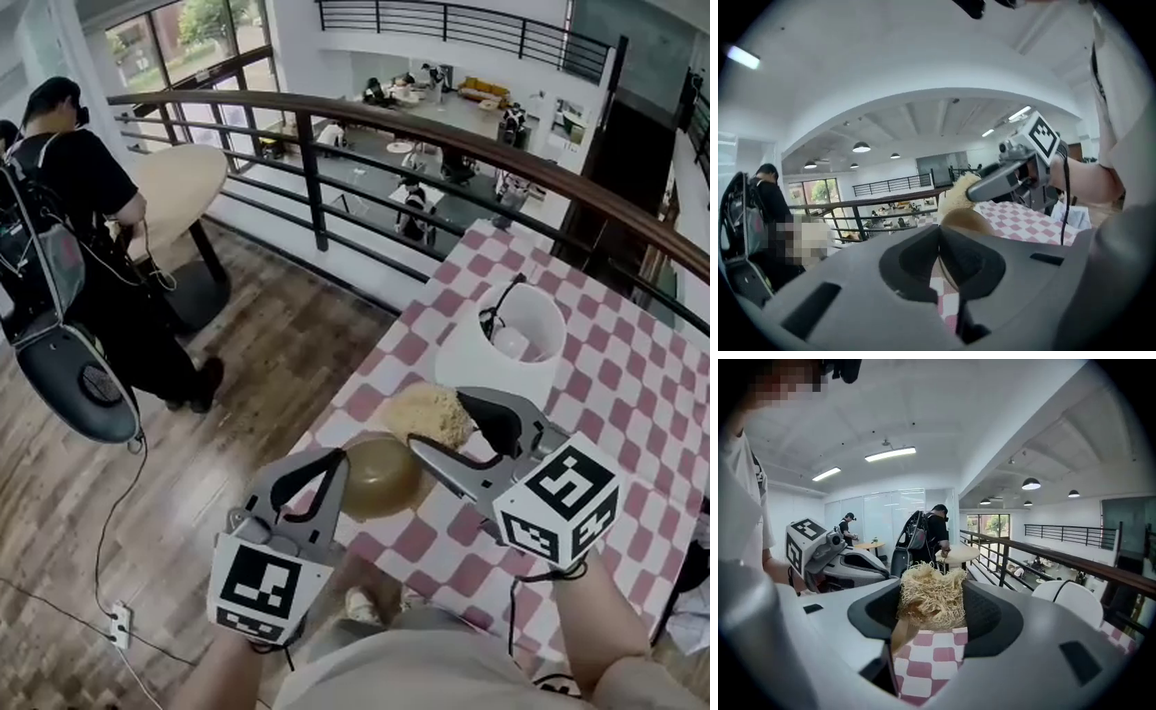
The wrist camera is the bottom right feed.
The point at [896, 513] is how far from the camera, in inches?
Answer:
Maybe 132 in.
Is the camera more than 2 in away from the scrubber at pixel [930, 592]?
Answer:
Yes
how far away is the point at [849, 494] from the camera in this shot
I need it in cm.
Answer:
Somewhere near 323 cm.
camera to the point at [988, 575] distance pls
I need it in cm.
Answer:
Maybe 180 cm.
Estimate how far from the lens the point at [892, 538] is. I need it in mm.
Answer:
That's 3444 mm.
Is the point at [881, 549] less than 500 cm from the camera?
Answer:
Yes
